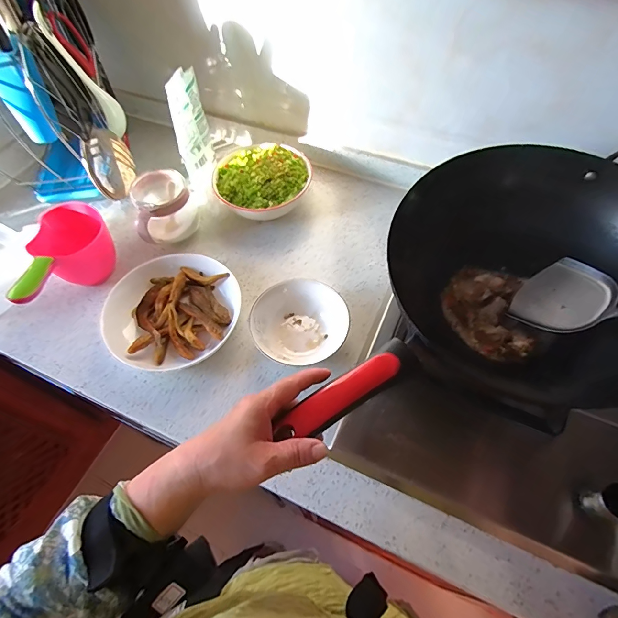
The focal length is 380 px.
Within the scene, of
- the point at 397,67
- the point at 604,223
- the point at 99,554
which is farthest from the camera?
the point at 397,67

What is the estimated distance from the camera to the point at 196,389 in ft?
1.73

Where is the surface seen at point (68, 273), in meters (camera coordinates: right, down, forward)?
(-0.355, -0.053, 0.562)

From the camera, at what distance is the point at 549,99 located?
0.52m

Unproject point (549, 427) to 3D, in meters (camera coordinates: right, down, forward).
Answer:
(0.299, 0.148, 0.473)

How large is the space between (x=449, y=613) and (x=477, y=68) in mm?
1277

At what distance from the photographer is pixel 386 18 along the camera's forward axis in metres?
0.54

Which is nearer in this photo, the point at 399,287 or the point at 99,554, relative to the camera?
the point at 99,554

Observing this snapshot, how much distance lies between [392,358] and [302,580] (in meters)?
0.24

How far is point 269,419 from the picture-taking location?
0.989 ft

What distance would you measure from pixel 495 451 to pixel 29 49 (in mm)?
993

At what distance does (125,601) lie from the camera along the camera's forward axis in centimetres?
27.6

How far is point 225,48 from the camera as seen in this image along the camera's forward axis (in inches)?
26.30

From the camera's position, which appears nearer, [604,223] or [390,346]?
[390,346]

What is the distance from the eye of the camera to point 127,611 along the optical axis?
280 mm

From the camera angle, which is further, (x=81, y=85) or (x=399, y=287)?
(x=81, y=85)

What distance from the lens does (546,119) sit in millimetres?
541

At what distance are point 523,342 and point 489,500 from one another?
1.265 ft

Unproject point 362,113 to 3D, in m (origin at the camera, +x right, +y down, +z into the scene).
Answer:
(0.093, -0.336, 0.656)

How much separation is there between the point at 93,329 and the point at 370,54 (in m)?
0.60

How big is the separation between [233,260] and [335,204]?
0.719ft

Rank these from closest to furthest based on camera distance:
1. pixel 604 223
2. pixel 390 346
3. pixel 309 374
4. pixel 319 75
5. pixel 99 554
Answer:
pixel 99 554 → pixel 309 374 → pixel 390 346 → pixel 604 223 → pixel 319 75

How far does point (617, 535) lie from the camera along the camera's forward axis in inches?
16.62
